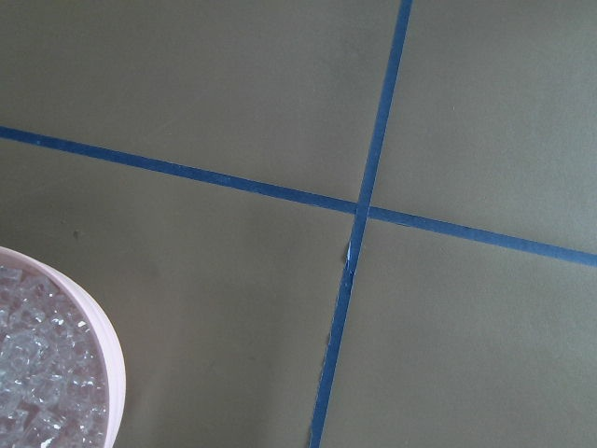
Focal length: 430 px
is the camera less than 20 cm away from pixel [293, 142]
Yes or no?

no

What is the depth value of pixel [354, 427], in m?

approximately 0.346 m

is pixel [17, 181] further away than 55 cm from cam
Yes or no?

no

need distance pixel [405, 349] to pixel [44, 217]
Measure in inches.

approximately 12.8 in

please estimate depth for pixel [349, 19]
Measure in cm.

approximately 39.2 cm

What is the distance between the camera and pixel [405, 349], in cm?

approximately 35.3 cm

